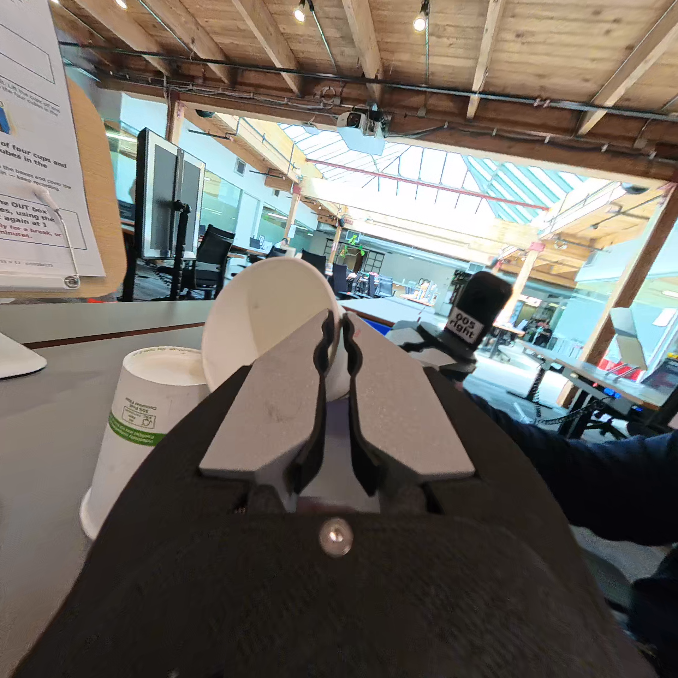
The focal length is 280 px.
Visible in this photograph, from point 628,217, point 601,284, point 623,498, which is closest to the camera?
point 623,498

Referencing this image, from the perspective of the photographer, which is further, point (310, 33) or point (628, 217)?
point (628, 217)

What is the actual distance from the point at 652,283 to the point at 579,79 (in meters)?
2.856

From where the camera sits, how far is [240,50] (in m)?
4.060

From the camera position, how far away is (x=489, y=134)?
360.5cm

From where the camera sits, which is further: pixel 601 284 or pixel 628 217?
pixel 601 284

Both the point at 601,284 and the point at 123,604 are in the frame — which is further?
the point at 601,284

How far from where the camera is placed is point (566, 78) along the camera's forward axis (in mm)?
2961

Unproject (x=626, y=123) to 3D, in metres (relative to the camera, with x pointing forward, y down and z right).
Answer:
(3.153, -2.393, 3.192)

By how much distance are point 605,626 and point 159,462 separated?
0.284 ft

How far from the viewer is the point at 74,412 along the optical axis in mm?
275

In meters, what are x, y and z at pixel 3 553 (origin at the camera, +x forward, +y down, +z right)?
(0.159, 0.120, -0.187)

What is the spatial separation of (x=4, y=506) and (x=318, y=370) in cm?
24.3

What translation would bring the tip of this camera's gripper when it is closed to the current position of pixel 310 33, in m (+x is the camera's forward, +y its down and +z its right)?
(3.235, -3.626, -0.342)

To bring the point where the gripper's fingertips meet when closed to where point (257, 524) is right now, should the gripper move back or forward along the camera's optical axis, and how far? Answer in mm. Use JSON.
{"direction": "back", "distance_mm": 101}

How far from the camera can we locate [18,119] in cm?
26.5

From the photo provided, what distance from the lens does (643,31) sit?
2330 millimetres

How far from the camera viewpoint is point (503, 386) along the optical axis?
4091mm

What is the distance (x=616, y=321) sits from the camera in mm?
2224

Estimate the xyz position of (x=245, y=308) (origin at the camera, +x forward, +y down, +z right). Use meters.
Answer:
(0.169, -0.018, -0.055)

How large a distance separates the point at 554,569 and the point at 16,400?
404mm

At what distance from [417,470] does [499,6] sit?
365.0 centimetres

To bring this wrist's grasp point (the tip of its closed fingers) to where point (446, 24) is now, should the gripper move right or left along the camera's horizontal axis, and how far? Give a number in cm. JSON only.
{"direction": "right", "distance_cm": 105.1}

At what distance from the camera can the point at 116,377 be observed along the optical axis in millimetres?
350

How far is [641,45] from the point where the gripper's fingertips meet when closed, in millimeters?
4204

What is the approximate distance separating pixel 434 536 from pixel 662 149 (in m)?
5.158

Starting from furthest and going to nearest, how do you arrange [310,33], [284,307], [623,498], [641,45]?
[310,33]
[641,45]
[623,498]
[284,307]
